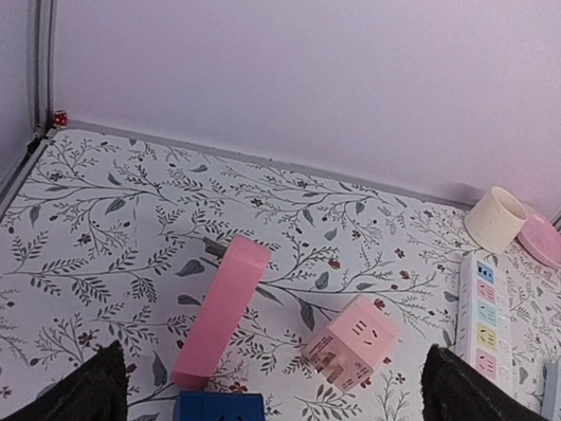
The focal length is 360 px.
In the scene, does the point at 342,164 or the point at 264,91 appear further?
the point at 342,164

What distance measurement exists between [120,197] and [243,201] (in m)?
0.157

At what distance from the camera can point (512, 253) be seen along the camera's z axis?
60.5cm

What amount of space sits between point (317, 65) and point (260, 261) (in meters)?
0.337

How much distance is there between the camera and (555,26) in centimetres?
44.0

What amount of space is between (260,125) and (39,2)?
37.2 cm

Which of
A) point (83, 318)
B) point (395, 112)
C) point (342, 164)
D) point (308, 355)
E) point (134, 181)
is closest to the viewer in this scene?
point (83, 318)

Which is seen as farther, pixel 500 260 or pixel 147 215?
pixel 500 260

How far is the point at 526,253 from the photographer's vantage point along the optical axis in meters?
0.625

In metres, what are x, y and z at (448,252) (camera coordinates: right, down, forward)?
(0.267, 0.069, 0.532)

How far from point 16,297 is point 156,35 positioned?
36.0 cm

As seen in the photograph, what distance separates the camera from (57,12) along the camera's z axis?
0.370 m

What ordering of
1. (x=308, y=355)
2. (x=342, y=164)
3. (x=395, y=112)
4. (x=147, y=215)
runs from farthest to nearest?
(x=342, y=164), (x=395, y=112), (x=147, y=215), (x=308, y=355)

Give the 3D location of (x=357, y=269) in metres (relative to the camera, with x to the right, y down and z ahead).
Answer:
(0.096, 0.074, 0.443)

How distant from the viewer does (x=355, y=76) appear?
0.494 meters

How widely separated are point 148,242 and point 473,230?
53.0 centimetres

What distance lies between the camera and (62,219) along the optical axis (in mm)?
344

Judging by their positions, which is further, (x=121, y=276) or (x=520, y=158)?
(x=520, y=158)

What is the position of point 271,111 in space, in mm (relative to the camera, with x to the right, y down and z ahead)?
(-13, -147, 522)

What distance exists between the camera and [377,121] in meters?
0.550

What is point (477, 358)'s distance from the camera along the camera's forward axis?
1.153ft

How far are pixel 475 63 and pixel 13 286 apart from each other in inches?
26.77

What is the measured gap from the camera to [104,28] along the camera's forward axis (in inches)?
15.76
